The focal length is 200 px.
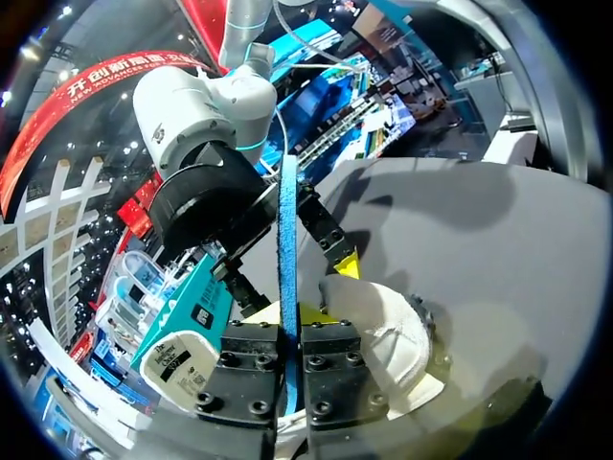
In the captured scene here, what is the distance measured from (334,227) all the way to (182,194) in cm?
11.0

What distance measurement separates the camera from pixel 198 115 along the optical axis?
0.15 m

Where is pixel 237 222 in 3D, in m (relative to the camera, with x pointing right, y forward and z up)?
(-0.053, 0.166, 0.006)

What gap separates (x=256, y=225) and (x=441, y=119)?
3270 millimetres

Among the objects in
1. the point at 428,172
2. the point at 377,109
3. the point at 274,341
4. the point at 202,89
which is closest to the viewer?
the point at 274,341

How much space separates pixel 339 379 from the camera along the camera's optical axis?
0.188ft

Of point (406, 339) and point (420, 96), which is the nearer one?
point (406, 339)

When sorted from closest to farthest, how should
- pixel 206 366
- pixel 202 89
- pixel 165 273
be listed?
pixel 206 366, pixel 202 89, pixel 165 273

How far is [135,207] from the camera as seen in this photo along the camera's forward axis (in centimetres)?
402.8

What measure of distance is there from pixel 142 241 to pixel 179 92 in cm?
594.2

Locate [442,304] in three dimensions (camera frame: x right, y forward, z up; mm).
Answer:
(135, 147, -71)

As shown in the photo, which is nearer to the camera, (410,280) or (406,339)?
(406,339)

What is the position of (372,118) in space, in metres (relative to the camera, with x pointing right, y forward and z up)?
(0.937, 2.228, 1.438)

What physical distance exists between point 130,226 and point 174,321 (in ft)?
18.72

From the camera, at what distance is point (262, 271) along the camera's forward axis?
559 mm

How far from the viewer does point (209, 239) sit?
6.05 inches

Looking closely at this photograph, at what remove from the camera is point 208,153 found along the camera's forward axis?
151mm

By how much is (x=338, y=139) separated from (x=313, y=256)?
2234 mm

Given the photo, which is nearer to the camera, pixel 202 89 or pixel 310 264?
pixel 202 89

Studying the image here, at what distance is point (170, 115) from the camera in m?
0.15

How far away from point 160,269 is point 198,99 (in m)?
5.08

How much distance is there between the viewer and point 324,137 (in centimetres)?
227.0

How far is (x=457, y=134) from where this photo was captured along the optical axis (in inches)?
62.23
